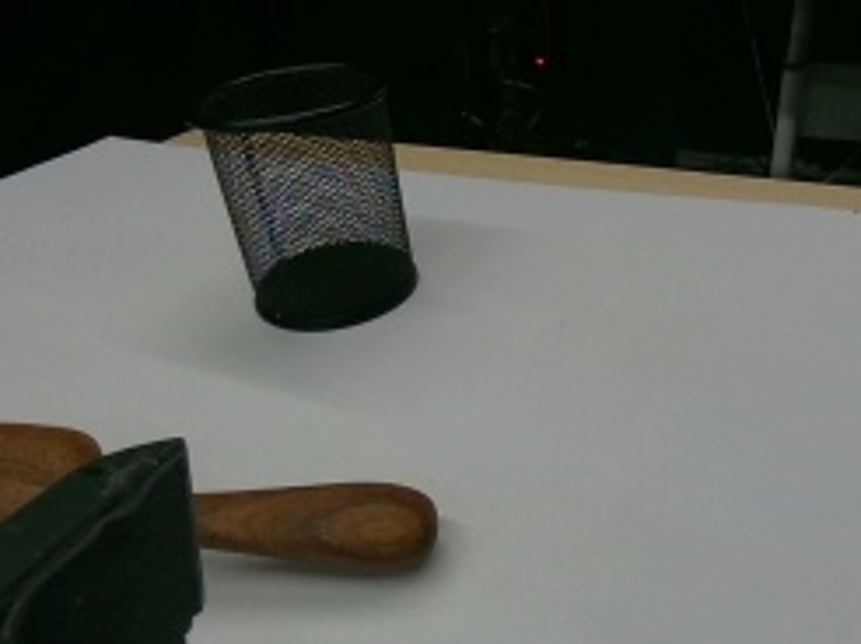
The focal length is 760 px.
**Question:** The cup — real length?
[A] 0.038 m [B] 0.125 m [C] 0.021 m [D] 0.069 m
**Answer:** [B]

**Question:** Would the cup make it through a 0.1 m-wide passage?
[A] Yes [B] No
**Answer:** [A]

**Question:** what's the real distance the handle at (358, 530) to the cup at (295, 124)
[A] 0.269 m [B] 0.172 m
**Answer:** [B]

**Question:** Checking: how far is the cup from my camera right now?
[A] 0.181 m [B] 0.299 m [C] 0.110 m [D] 0.067 m
**Answer:** [B]

